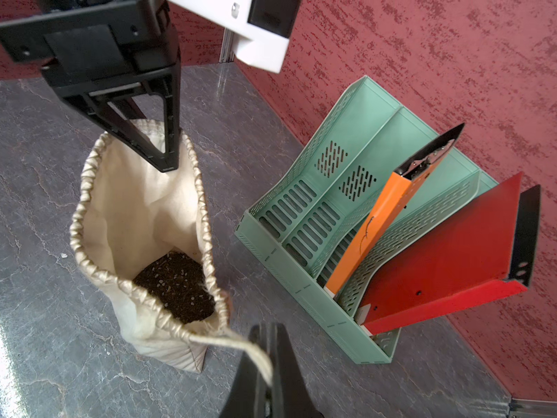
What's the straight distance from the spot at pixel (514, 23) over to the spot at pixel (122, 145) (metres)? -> 0.549
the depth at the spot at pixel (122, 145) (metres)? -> 0.171
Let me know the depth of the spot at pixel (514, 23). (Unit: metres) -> 0.363
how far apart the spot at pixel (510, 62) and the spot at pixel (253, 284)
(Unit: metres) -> 0.539
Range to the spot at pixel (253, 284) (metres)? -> 0.448
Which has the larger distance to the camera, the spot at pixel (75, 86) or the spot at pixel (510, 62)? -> spot at pixel (510, 62)
